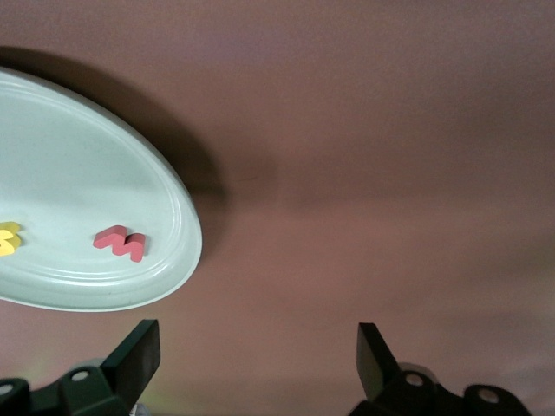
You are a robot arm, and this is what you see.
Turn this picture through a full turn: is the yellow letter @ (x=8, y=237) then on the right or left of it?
left

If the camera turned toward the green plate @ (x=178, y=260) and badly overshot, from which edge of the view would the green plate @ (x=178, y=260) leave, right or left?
right

